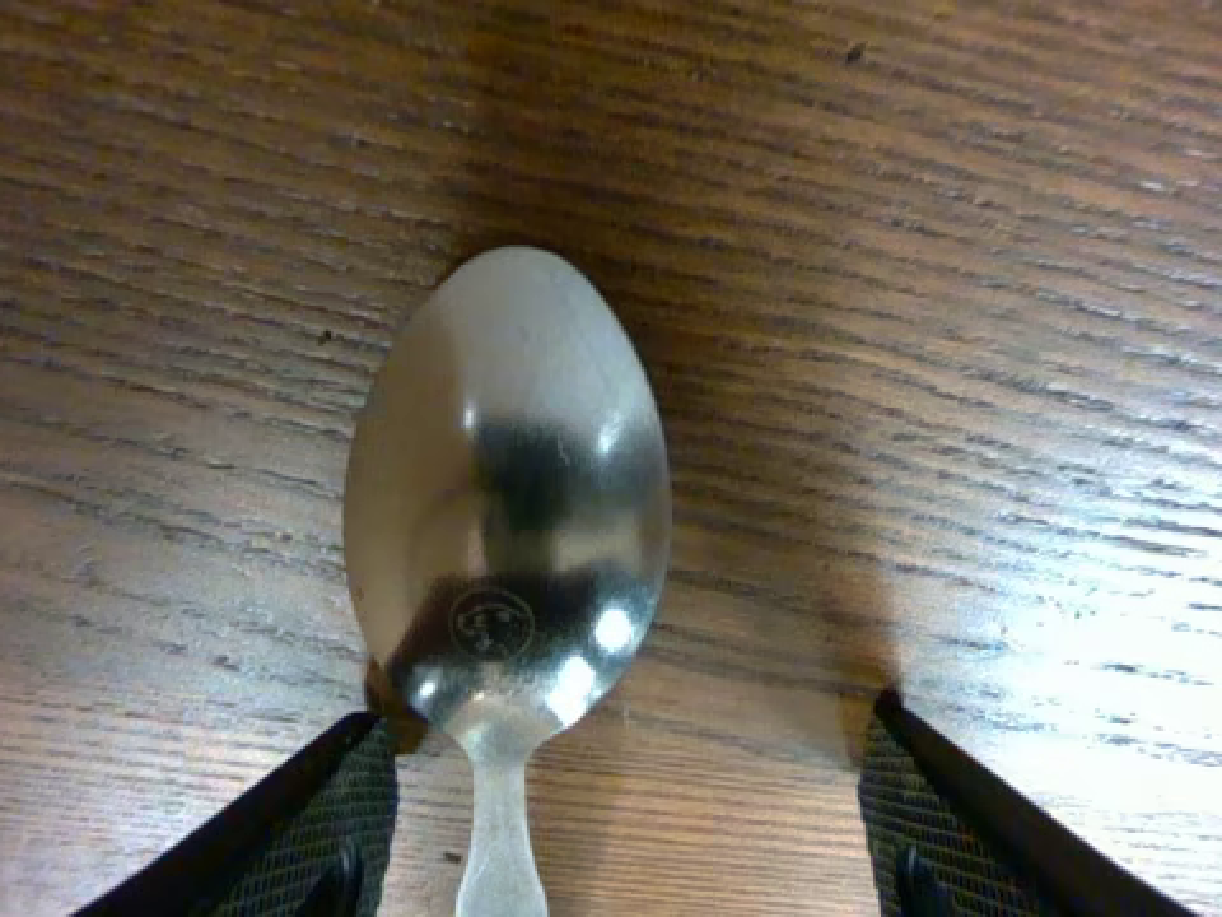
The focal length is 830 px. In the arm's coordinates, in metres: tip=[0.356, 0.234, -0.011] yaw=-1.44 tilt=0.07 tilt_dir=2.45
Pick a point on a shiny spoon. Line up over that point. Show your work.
Shiny spoon: at (510, 480)
Spot straight below the gripper: (627, 738)
Offset right in the image ≈ -0.009 m
Offset up in the image ≈ 0.041 m
Image right, in the arm's axes = (cos(yaw), sin(yaw)) = (cos(-1.44), sin(-1.44)) = (0.130, -0.991)
Image up, in the arm's axes = (-sin(yaw), cos(yaw)) = (0.991, 0.130)
Move = offset right × image right + offset up × image up = -0.009 × (0.130, -0.991) + 0.041 × (0.991, 0.130) = (0.039, 0.014) m
Target = tip + move = (0.356, 0.234) + (0.039, 0.014) = (0.395, 0.248) m
Length of the move = √(0.039² + 0.014²) = 0.041 m
Lined up already (within 0.02 m)? 0.041 ≥ 0.02, so no
